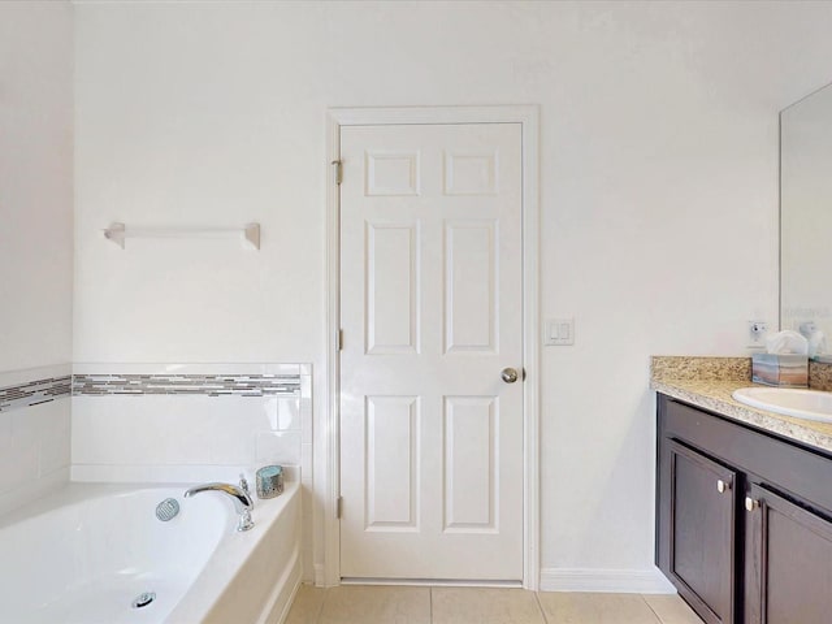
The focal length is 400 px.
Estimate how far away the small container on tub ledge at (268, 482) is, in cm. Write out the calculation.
Edges: (269, 465), (269, 498)
Actual size ≈ 14.0 cm
Apparent size = 498 - 465 = 33 px
Distance from the camera = focal length · actual size / apparent size = 400 · 14.0 / 33 = 169.7 cm
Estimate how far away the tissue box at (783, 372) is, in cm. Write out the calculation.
Edges: (751, 368), (808, 371)
Actual size ≈ 22.4 cm
Apparent size = √((808 - 751)² + (371 - 368)²) = 57 px
Distance from the camera = focal length · actual size / apparent size = 400 · 22.4 / 57 = 157.2 cm
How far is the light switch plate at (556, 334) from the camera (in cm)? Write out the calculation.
Edges: (543, 332), (574, 332)
Actual size ≈ 13.7 cm
Apparent size = 574 - 543 = 31 px
Distance from the camera = focal length · actual size / apparent size = 400 · 13.7 / 31 = 176.8 cm
